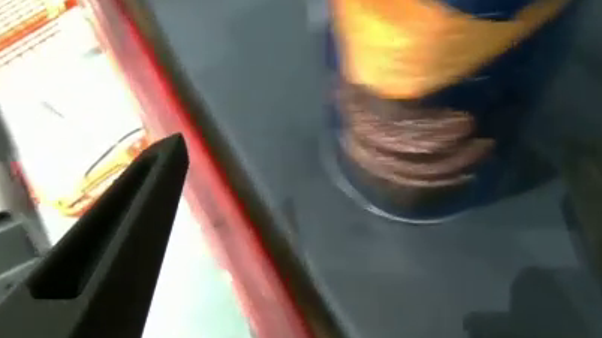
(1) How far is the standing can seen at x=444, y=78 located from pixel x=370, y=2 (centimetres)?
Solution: Estimated: 2.2 centimetres.
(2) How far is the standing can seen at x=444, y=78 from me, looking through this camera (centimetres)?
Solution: Approximately 9.6 centimetres.
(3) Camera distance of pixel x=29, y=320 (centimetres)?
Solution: That's 7.5 centimetres.
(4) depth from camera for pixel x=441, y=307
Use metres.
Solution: Depth: 0.156 metres.
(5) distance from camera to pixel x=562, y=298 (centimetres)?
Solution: It's roughly 15.1 centimetres from the lens.
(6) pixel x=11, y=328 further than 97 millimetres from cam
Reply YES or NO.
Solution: NO
